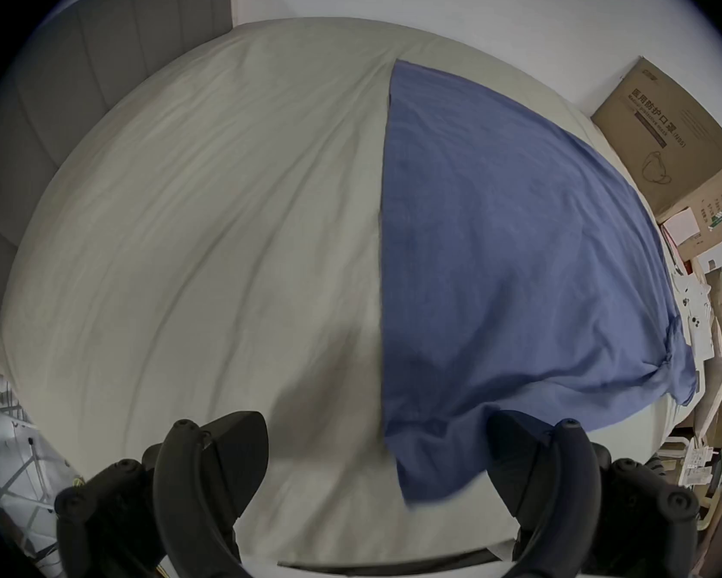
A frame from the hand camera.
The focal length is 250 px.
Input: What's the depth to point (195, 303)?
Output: 0.124 m
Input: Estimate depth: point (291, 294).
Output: 0.132 m
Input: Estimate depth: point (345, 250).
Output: 0.146 m
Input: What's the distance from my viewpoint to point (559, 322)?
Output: 0.144 m
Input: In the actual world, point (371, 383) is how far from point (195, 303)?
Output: 0.111 m
